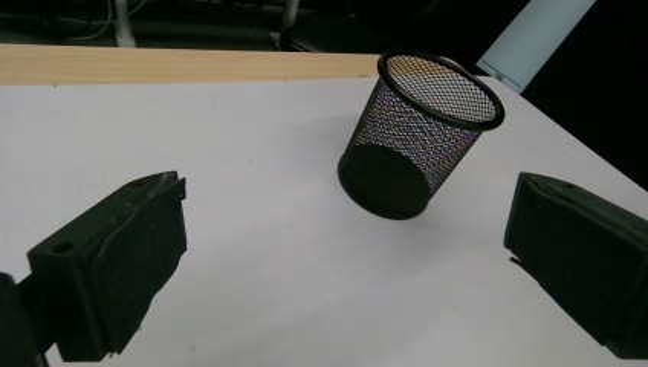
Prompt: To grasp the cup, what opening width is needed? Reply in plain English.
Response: Measured across, the cup comes to 7.6 cm.

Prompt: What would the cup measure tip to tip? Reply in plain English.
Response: At its longest, the cup measures roughly 12.7 cm.

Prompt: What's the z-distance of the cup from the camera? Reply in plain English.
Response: Along the camera's viewing axis, the cup is 21.1 cm out.

